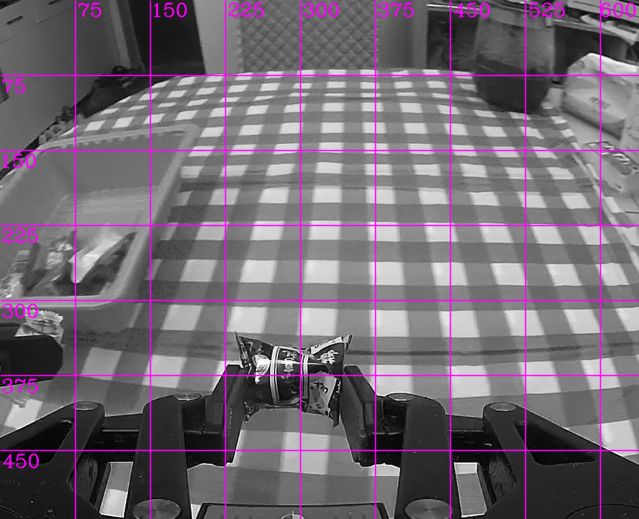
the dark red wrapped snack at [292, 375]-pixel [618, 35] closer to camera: the dark red wrapped snack at [292, 375]
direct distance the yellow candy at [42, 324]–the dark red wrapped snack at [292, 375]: 12 centimetres
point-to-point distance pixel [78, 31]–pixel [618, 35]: 294 centimetres
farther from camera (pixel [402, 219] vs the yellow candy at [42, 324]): pixel [402, 219]
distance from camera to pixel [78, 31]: 246 centimetres
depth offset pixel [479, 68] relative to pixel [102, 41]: -213 centimetres
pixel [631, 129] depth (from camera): 50 centimetres
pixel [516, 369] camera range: 32 centimetres
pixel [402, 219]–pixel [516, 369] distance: 19 centimetres
